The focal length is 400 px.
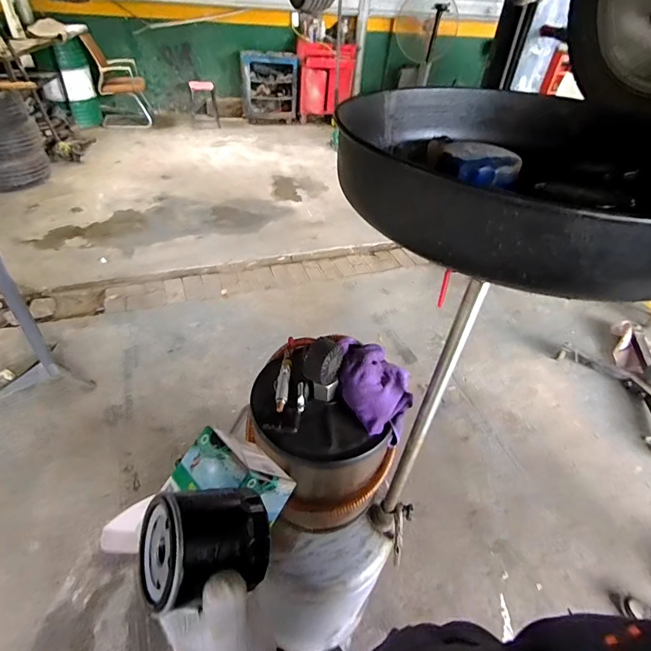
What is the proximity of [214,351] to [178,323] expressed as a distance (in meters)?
0.34

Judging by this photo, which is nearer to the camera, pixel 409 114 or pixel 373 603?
pixel 409 114

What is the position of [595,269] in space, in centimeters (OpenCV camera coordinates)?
(17.5, -3.7, 26.4)

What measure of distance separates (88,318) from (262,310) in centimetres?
103.8

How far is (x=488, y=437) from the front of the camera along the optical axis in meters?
1.99

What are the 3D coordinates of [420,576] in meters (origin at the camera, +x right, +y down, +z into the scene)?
(0.344, 0.916, 1.495)

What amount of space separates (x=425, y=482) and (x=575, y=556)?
62.3cm

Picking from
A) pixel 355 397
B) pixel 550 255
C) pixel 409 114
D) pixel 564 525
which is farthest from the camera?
pixel 564 525

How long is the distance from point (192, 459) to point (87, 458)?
66.08 inches

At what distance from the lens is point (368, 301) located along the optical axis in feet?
9.35

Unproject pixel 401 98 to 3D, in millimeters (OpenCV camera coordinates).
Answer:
(97, -292, 512)

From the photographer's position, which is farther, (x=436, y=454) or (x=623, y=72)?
(x=436, y=454)

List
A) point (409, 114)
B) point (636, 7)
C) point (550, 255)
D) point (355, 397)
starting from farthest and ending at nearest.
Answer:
point (636, 7) → point (355, 397) → point (409, 114) → point (550, 255)

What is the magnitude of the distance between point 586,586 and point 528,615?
0.953 feet

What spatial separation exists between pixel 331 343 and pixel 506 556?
4.799ft

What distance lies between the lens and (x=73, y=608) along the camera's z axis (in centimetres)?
135.9

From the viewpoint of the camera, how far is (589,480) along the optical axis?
74.06 inches

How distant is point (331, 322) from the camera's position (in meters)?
2.42

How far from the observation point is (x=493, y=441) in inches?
77.86

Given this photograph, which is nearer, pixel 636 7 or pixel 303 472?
pixel 303 472

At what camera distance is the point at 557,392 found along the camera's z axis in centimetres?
223.7

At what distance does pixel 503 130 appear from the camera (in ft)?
1.84

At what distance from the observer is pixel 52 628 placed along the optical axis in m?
1.33
